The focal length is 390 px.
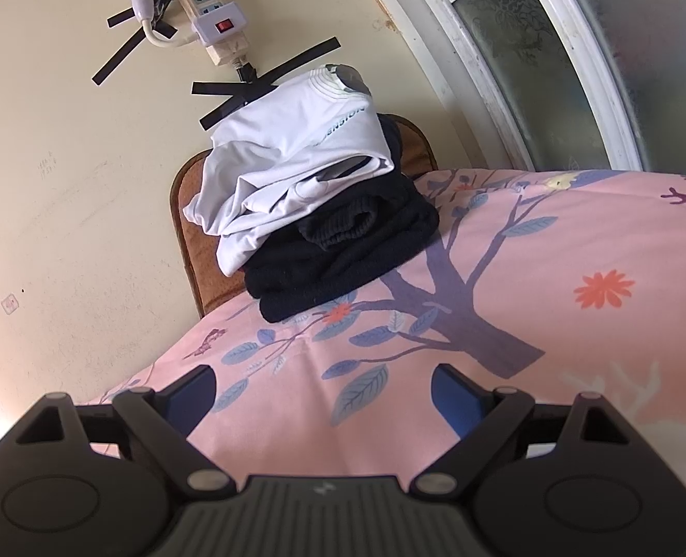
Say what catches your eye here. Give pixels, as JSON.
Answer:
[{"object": "sheet", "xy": [590, 236]}, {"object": "white-framed frosted window", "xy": [538, 50]}]

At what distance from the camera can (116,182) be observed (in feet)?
1.19

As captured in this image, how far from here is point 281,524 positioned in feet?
0.16

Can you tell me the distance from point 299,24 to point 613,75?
338 mm

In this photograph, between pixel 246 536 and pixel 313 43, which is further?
pixel 313 43

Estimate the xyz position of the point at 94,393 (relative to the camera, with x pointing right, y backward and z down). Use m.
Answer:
(-0.309, -0.397, 0.141)

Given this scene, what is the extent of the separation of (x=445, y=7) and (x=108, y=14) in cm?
40.2

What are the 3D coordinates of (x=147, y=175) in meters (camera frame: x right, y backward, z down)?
(-0.207, -0.368, -0.112)

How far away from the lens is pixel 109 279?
0.38 m

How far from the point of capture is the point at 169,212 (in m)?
0.38

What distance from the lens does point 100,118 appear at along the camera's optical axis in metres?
0.35

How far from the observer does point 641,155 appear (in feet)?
1.02

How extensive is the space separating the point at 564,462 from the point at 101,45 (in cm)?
52.4

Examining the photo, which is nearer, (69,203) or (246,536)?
(246,536)

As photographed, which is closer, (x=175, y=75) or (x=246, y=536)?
(x=246, y=536)

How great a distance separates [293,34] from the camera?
1.204 ft

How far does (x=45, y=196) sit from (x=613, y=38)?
619 millimetres

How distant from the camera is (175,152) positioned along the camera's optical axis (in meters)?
0.37
